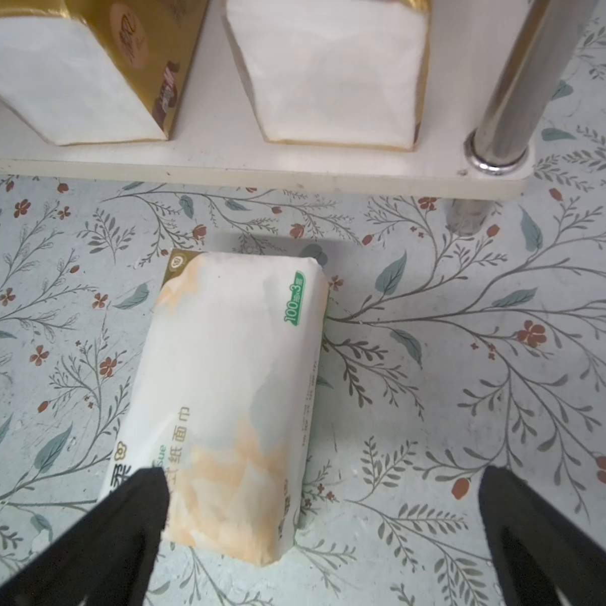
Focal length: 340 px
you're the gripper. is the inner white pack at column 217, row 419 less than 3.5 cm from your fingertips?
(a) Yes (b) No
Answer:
b
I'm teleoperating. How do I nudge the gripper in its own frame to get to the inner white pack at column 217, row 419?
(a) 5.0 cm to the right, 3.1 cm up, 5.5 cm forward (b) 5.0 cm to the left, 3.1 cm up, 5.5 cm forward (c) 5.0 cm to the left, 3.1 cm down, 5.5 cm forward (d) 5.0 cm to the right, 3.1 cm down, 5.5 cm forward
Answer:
c
